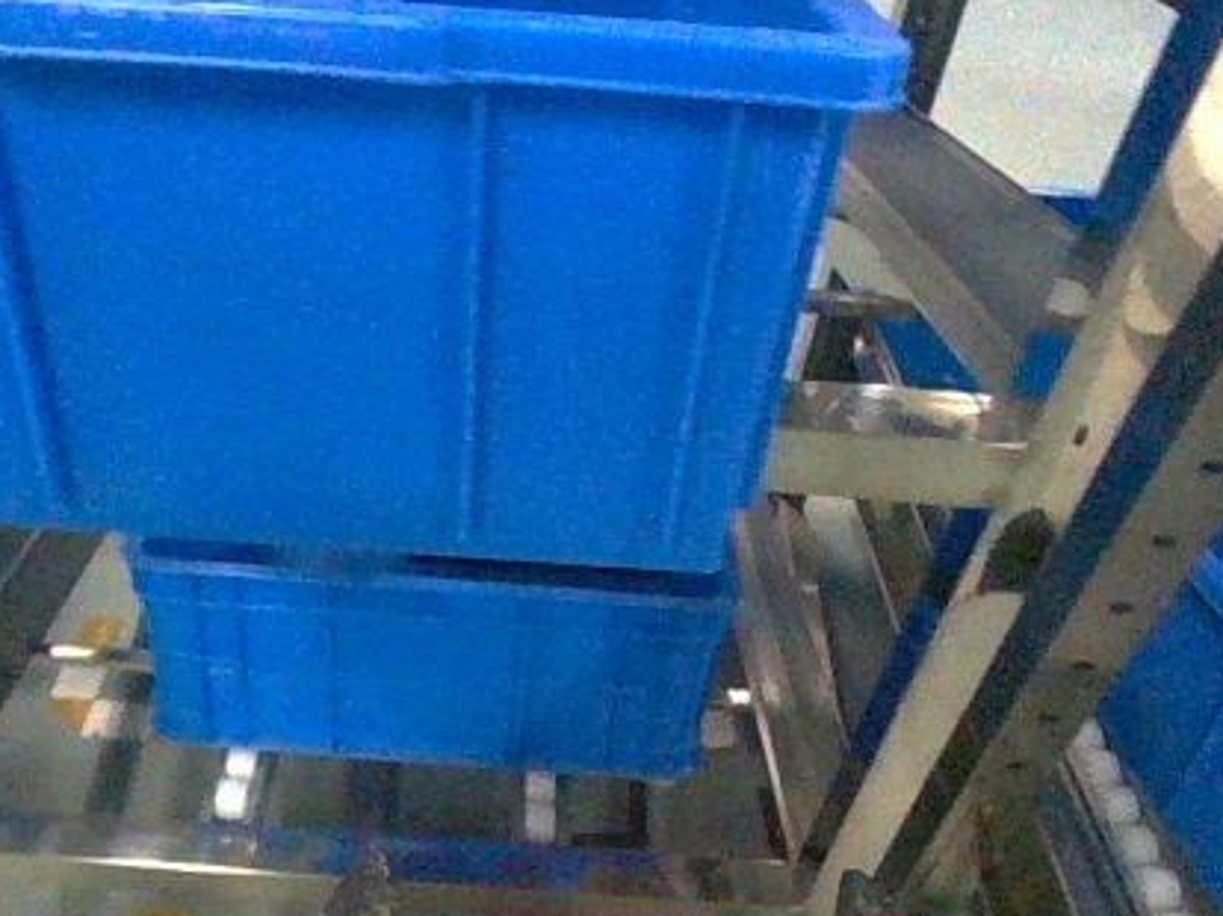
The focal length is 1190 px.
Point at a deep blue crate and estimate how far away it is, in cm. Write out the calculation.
Position in the image: (420, 663)
Opposite edges: (152, 645), (707, 677)
Size in pixels = √((707 − 152)² + (677 − 645)²) = 556 px
True size ≈ 39.4 cm
Depth = focal length × true size / size in pixels = 1190 × 39.4 / 556 = 84.3 cm
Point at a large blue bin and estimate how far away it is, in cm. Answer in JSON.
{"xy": [382, 223], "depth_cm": 32.6}
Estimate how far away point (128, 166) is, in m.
0.32
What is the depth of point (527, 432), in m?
0.37
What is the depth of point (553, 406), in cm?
36.3
